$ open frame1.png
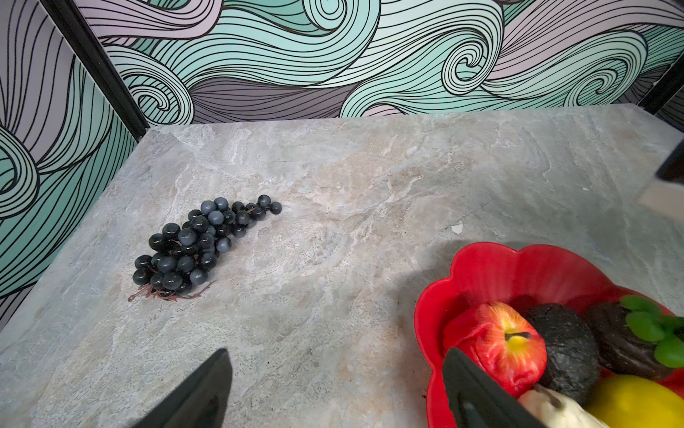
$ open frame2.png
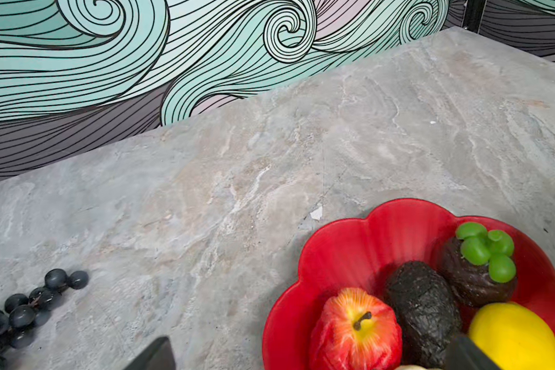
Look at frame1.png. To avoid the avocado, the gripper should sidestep left.
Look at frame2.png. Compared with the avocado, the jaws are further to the left in the image.
